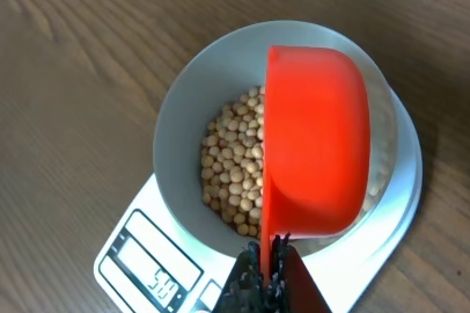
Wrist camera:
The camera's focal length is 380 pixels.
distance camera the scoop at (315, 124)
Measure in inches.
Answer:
3.9
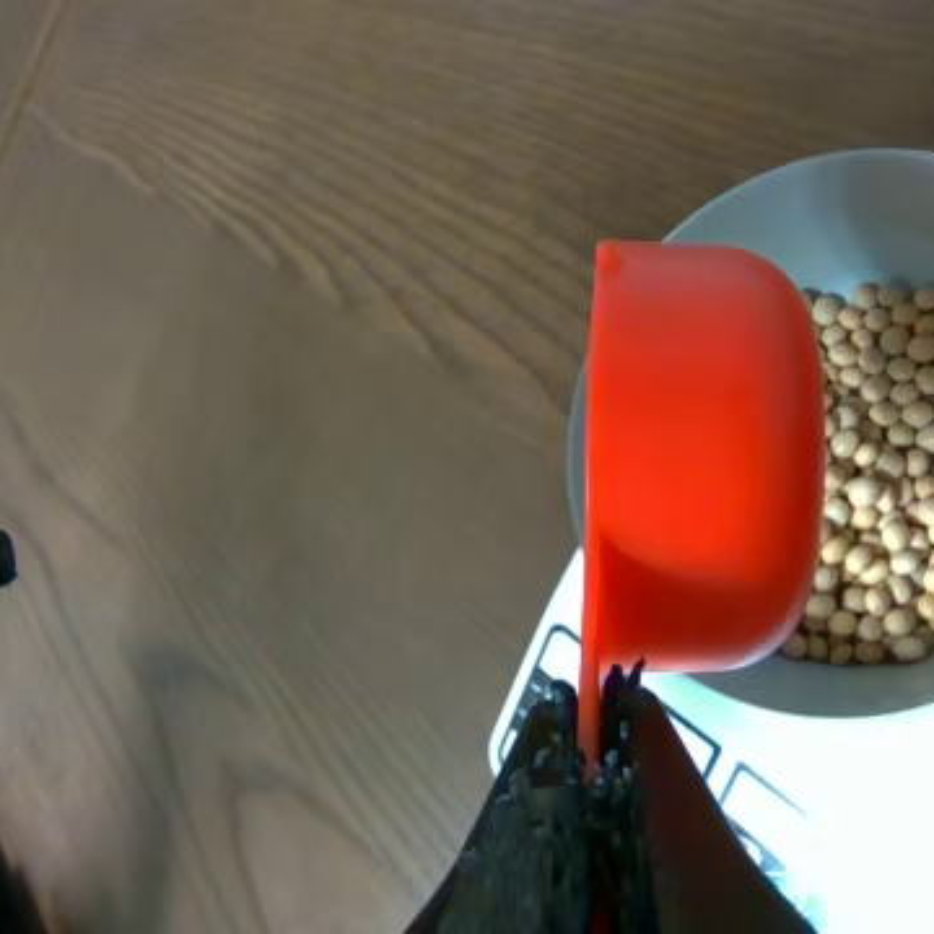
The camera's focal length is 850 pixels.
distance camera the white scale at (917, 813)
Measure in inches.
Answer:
8.0
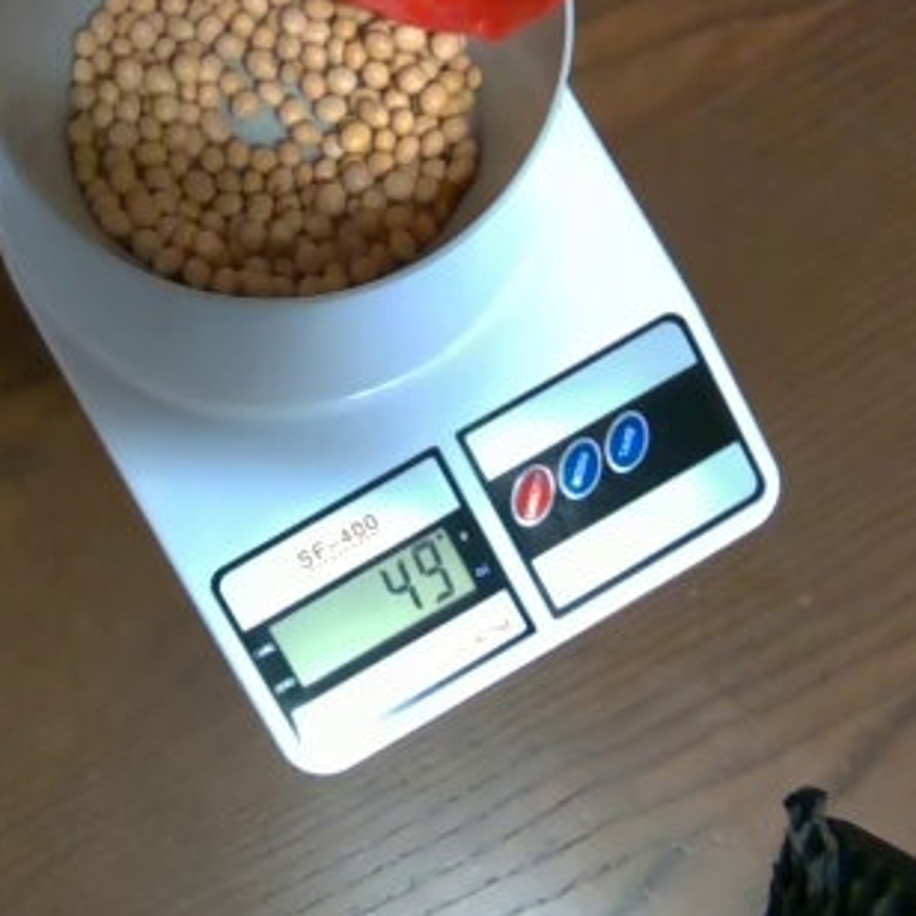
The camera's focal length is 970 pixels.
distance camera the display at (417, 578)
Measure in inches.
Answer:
9.8
